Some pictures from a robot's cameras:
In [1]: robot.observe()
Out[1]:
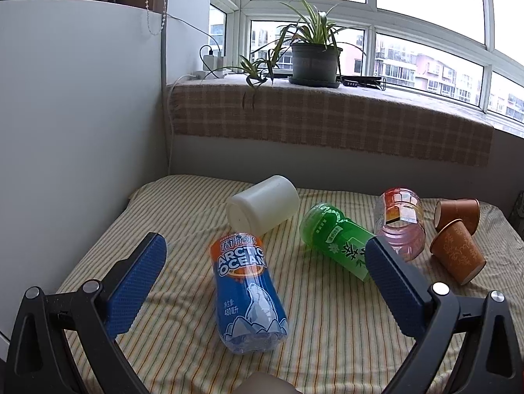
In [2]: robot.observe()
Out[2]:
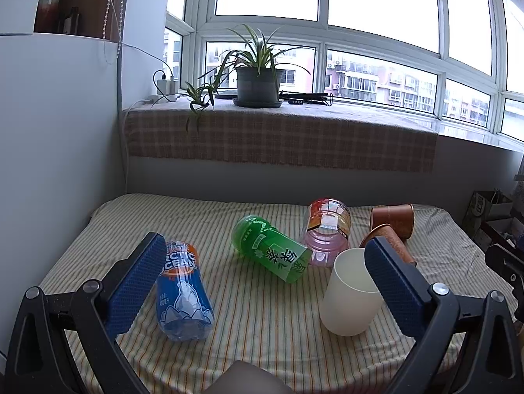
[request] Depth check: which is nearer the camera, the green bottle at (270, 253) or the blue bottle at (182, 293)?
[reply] the blue bottle
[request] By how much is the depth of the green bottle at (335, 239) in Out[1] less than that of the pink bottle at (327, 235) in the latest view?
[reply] 6.1 centimetres
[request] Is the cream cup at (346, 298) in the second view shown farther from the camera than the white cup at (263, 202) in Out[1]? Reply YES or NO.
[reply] NO
